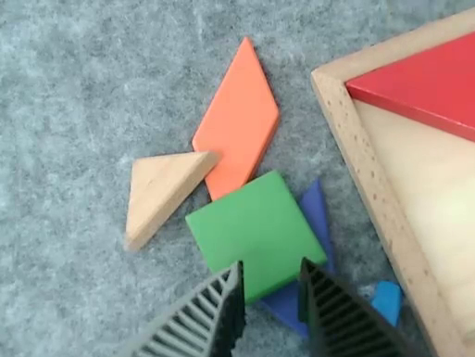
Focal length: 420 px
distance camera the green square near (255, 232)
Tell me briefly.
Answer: The distance from the camera to the green square near (255, 232) is 137 millimeters.
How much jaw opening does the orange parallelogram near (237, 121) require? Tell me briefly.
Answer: Edge to edge, the orange parallelogram near (237, 121) spans 27 millimeters.
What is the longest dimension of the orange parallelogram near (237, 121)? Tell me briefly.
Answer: The physical length of the orange parallelogram near (237, 121) comes to roughly 49 millimeters.
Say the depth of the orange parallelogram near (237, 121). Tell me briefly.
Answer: From the viewpoint of this photo, the orange parallelogram near (237, 121) is 157 millimeters away.
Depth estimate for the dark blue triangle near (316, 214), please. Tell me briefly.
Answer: The dark blue triangle near (316, 214) appears at a camera distance of 147 millimeters.
